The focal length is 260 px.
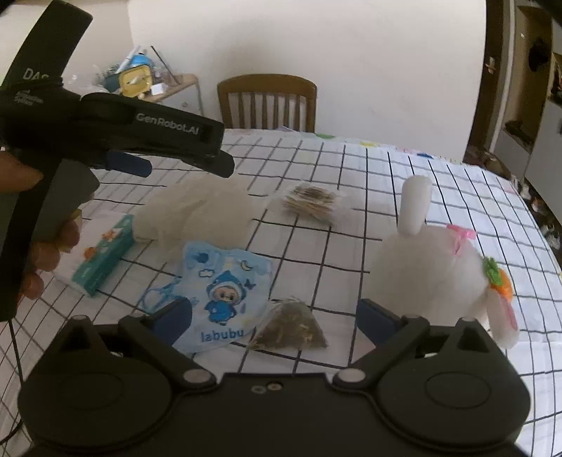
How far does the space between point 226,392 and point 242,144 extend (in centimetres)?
44.6

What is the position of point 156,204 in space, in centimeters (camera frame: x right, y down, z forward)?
(-13.6, -4.1, 27.2)

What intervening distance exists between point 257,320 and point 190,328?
0.180ft

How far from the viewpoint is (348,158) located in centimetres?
38.9

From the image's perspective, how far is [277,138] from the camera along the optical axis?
17.93 inches

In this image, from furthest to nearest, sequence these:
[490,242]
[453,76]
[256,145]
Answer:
[453,76] → [256,145] → [490,242]

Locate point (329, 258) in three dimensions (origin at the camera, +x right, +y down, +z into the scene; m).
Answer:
(0.051, 0.017, 0.248)

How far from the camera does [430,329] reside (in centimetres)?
7.8

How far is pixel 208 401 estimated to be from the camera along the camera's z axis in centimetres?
4.8

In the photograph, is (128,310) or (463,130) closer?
(128,310)

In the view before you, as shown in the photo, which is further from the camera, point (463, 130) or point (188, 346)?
point (463, 130)

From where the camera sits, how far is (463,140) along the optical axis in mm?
921

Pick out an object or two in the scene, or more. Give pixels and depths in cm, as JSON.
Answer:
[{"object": "teal tissue pack", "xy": [105, 260], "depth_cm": 23.6}, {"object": "tea bag", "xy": [291, 330], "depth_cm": 18.7}, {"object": "white plush rabbit", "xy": [435, 267], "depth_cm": 13.1}]

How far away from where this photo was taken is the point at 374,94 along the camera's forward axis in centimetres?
92.2

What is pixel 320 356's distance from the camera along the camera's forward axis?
179 millimetres

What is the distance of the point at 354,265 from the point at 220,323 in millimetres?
133

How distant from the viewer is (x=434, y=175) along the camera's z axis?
0.354 metres

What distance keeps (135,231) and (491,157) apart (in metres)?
3.045
